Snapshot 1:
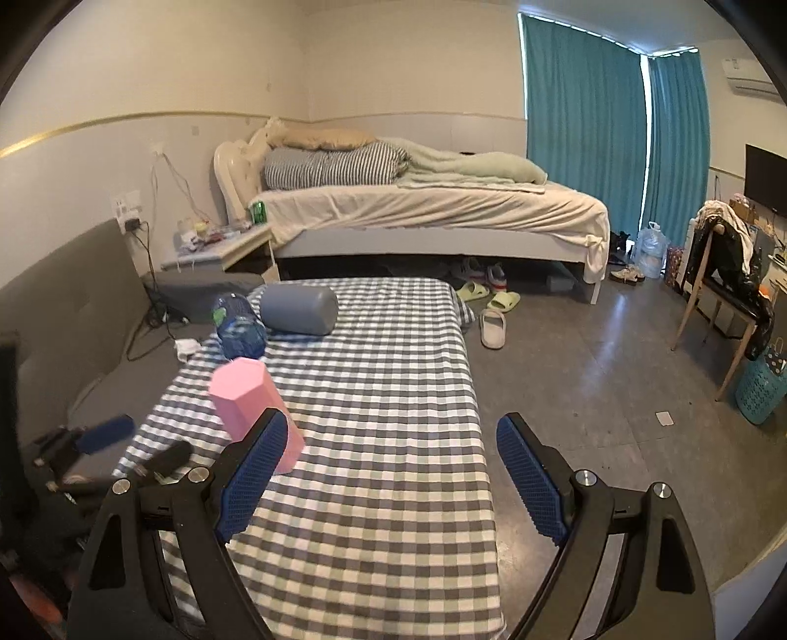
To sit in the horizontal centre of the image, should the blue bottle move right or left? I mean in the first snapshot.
Right.
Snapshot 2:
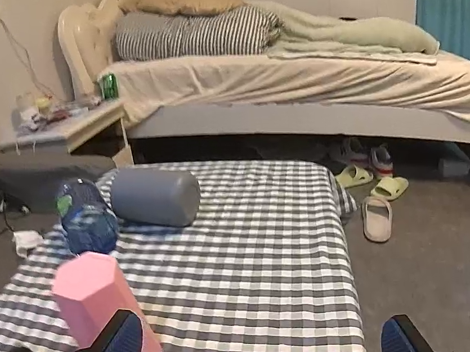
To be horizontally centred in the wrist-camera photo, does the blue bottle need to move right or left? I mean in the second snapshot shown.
Right.
